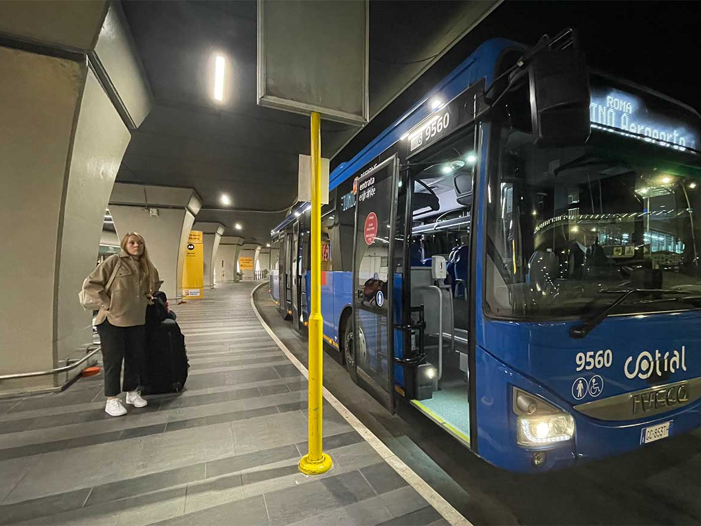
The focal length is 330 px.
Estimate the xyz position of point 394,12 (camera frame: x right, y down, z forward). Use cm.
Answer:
(65, -357, 462)

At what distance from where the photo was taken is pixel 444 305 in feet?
13.1

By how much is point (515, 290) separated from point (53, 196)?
5631 mm

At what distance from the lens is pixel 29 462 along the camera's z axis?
3.04 meters

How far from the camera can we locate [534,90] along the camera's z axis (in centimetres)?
173

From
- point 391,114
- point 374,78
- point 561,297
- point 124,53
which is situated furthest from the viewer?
point 391,114

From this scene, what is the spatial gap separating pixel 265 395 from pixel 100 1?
16.5 feet

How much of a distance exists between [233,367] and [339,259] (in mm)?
2616

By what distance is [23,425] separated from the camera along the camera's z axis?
374 centimetres

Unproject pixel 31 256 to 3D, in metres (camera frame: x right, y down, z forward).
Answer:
(-4.07, -0.08, 4.57)

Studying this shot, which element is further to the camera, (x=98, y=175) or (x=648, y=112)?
(x=98, y=175)

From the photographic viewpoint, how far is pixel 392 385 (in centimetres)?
332

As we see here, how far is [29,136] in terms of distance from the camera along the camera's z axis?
14.4 feet

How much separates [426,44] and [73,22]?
4.63 meters

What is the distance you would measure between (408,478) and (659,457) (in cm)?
237

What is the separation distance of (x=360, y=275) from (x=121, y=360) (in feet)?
9.49

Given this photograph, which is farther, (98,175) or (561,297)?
(98,175)

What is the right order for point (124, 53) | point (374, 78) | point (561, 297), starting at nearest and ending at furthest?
point (561, 297)
point (124, 53)
point (374, 78)

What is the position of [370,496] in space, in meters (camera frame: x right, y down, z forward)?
(0.16, 1.70, 2.36)

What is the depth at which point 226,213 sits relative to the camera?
22.0 m

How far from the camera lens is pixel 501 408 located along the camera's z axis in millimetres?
2004

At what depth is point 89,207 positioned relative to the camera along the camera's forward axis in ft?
17.7

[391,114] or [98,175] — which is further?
[391,114]
